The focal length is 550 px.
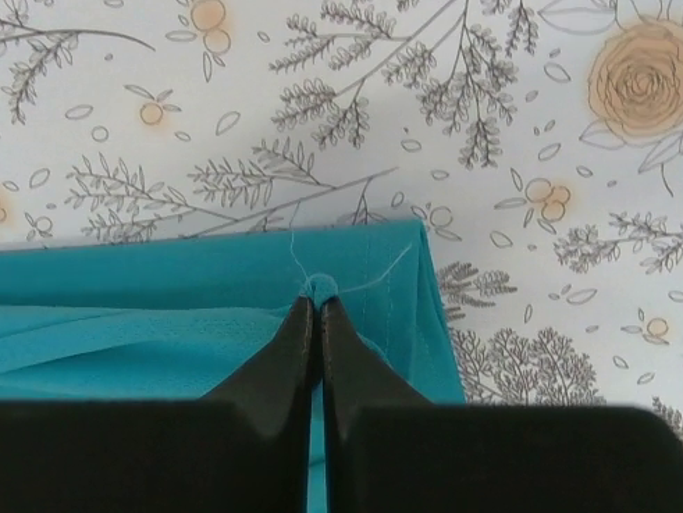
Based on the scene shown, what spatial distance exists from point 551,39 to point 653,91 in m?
0.040

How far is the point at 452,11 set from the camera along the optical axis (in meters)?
0.188

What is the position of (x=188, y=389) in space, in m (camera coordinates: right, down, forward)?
(-0.058, 0.051, 0.208)

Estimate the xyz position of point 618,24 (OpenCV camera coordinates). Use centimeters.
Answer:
(9.5, -8.0, 18.7)

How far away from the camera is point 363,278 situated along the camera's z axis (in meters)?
0.203

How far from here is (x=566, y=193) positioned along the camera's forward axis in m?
0.202

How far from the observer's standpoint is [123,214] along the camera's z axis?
0.696 ft

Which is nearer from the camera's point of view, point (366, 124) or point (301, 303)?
point (301, 303)

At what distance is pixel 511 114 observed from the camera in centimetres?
19.6

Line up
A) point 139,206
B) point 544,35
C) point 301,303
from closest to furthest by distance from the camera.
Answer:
1. point 301,303
2. point 544,35
3. point 139,206

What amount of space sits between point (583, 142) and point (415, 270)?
0.076 meters

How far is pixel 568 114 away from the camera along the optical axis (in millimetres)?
195

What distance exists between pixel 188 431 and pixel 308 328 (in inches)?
3.36

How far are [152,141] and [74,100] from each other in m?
0.033

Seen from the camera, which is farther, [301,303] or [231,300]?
[231,300]

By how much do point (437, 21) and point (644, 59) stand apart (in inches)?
2.88

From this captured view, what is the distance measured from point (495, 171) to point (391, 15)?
0.220 feet

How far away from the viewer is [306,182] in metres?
0.206

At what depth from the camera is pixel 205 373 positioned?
0.676ft

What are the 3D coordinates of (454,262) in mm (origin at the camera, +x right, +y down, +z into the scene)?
(43, 2, 211)

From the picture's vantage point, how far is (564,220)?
0.205m

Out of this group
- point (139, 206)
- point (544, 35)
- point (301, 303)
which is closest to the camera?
point (301, 303)
